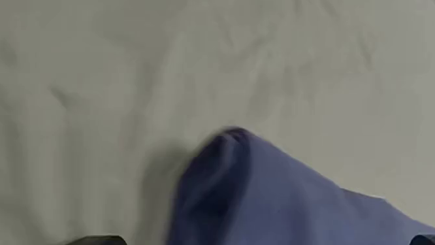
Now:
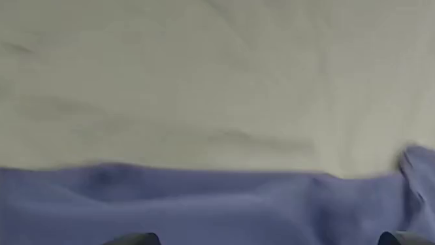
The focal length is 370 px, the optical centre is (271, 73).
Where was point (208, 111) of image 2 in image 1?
[379, 182]
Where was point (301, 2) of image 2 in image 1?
[404, 107]
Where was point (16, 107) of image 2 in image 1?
[311, 162]
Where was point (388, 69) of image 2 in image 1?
out of view
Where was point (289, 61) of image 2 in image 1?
[402, 153]
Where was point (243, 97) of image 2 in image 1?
[389, 176]
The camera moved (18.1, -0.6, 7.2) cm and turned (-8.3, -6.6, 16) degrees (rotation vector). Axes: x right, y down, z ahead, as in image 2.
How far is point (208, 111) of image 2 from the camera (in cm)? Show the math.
In image 1: (379, 182)
Lens distortion: too large to triangulate
Depth by eye ≈ 22.2 cm
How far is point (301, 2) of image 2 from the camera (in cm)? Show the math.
In image 1: (404, 107)
Lens distortion: too large to triangulate
Depth by eye ≈ 34.1 cm
